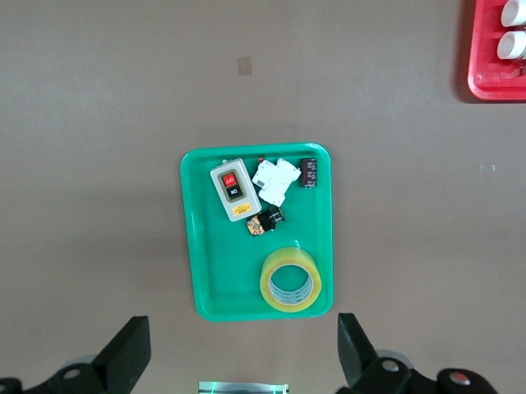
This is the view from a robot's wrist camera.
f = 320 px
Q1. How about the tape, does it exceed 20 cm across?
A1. no

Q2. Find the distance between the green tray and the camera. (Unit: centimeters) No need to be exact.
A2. Around 62 cm.

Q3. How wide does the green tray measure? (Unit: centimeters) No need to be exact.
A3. Something like 27 cm.

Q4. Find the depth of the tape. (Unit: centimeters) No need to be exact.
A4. Its depth is about 59 cm.

